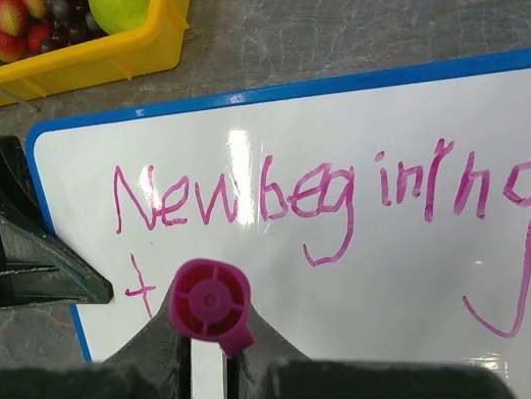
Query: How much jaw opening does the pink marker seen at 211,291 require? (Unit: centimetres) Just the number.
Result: 1.6
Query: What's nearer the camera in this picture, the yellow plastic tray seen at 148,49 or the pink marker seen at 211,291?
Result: pink marker
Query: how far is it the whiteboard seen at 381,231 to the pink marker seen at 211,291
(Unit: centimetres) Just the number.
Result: 10.4
